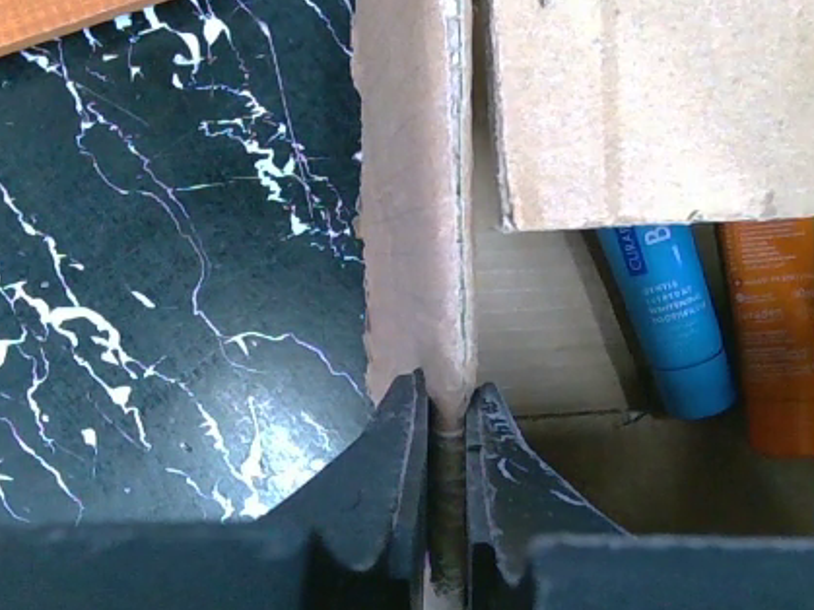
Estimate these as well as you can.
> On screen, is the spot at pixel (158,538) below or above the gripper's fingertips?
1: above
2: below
2
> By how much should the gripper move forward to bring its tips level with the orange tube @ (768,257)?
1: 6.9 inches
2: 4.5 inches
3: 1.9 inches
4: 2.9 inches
2
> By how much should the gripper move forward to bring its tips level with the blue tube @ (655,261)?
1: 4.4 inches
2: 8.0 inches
1
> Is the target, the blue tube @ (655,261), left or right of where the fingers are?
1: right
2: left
1
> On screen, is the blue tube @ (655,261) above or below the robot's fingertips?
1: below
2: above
2
